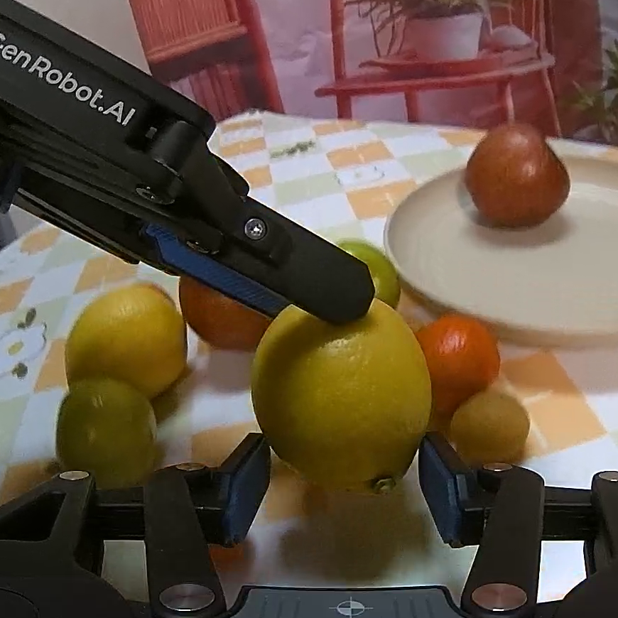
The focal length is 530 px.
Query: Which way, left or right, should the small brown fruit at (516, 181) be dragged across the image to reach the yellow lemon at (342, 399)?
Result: Left.
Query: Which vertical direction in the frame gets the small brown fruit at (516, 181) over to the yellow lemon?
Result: Down.
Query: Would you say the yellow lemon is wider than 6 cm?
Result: Nope.
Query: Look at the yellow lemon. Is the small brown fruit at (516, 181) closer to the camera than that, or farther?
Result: Farther.
